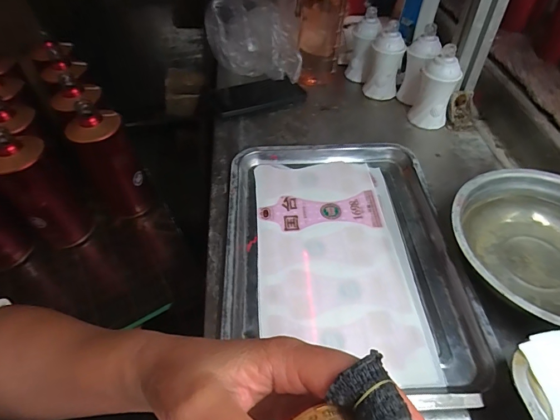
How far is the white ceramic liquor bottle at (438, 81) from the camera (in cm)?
56.1
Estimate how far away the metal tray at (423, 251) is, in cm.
42.9
